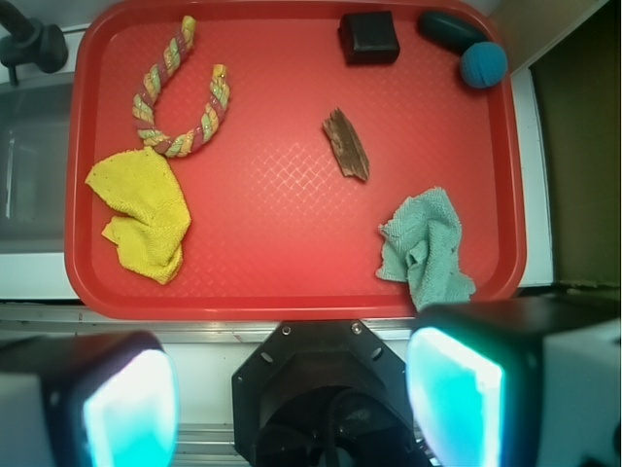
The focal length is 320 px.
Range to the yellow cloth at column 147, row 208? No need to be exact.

About 11 in from the camera.

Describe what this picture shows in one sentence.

A tray seen from above holds a twisted rope, two cloths, a dark block, a brown piece that looks like wood or bark, a ball and a dark rounded object, with parts of a gripper at the bottom edge.

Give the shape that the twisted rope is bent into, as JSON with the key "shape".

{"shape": "U-shape"}

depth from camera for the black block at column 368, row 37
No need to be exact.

Its depth is about 11 in.

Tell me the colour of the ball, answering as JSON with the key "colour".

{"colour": "blue"}

